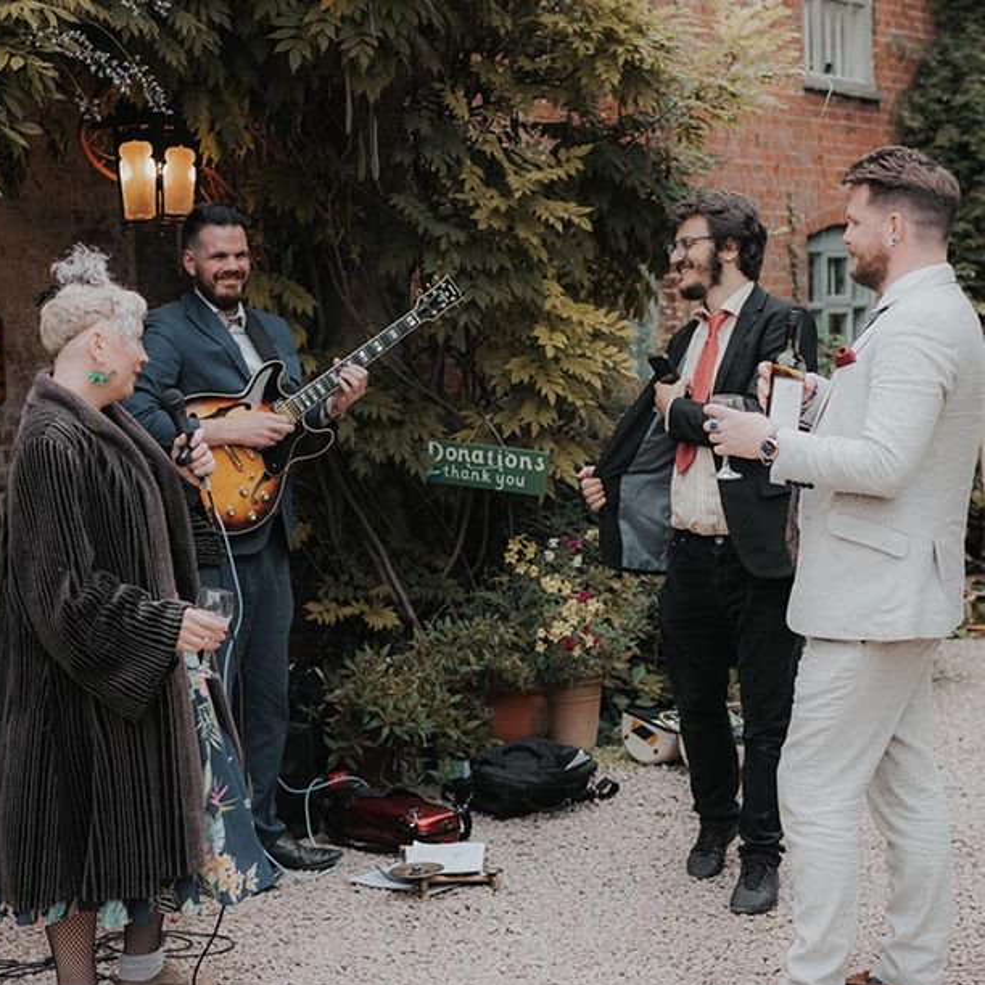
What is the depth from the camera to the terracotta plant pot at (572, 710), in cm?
716.4
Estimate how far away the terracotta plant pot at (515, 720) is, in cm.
702.3
